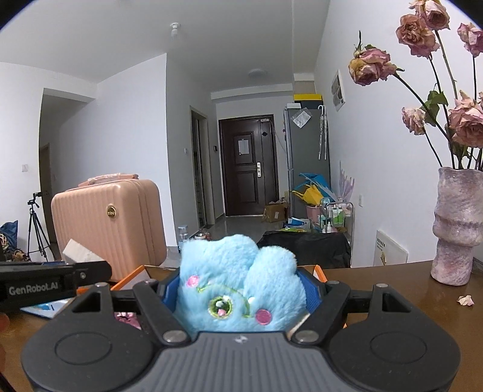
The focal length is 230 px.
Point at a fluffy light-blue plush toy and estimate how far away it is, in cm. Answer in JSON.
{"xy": [235, 286], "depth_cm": 10.9}
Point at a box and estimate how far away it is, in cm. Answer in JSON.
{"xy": [274, 213], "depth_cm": 416.2}
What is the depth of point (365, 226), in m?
1.480
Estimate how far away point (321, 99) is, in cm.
256.9
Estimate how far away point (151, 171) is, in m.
2.641
